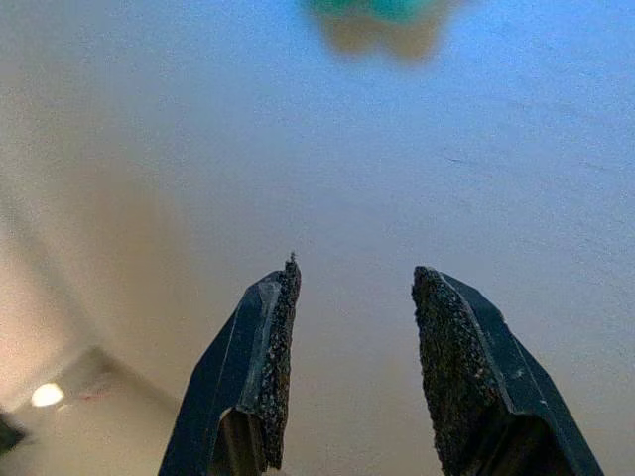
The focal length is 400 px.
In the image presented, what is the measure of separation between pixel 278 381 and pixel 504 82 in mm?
155

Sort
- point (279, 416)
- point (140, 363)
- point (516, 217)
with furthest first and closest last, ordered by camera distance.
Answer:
point (140, 363), point (516, 217), point (279, 416)

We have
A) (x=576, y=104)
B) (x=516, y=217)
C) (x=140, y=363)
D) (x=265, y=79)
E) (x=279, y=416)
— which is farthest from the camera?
(x=140, y=363)

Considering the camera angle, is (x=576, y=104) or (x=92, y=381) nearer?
(x=576, y=104)

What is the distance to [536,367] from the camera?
74 mm

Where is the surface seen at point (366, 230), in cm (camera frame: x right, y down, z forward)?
(2.9, -0.1, 24.4)

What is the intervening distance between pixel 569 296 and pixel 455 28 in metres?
0.137

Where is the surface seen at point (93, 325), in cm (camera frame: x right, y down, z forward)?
(-46.3, 19.3, 81.7)

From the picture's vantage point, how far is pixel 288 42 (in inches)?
8.46

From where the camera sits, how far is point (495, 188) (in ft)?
0.625

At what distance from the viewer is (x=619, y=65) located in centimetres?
14.6

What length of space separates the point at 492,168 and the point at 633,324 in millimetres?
97

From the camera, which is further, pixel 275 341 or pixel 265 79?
pixel 265 79

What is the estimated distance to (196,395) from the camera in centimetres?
6.9

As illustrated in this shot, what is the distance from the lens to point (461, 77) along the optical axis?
176 mm

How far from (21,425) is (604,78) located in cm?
107.3

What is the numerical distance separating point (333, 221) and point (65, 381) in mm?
846

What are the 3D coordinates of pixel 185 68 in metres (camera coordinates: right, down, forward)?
(-0.090, -0.110, 0.269)

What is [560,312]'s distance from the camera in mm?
201

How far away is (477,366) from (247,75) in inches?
8.58

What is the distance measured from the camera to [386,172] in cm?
21.9

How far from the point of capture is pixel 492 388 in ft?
0.230

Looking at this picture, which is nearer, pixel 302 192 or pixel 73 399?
pixel 302 192
